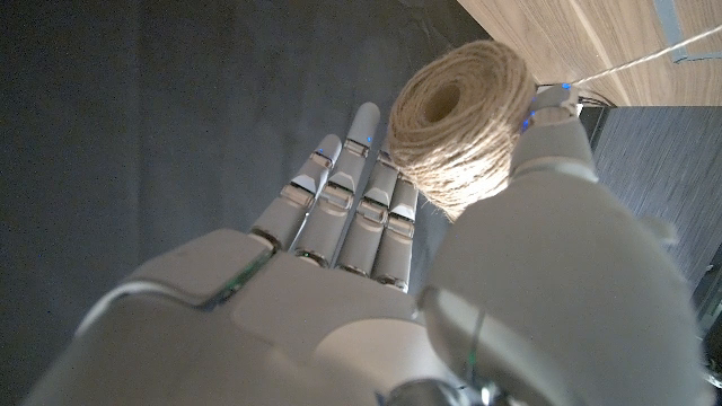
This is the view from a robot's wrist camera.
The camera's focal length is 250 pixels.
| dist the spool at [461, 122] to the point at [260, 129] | 36.8 centimetres |
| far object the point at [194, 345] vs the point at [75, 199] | the point at [75, 199] |
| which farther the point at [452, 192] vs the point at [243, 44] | the point at [243, 44] |
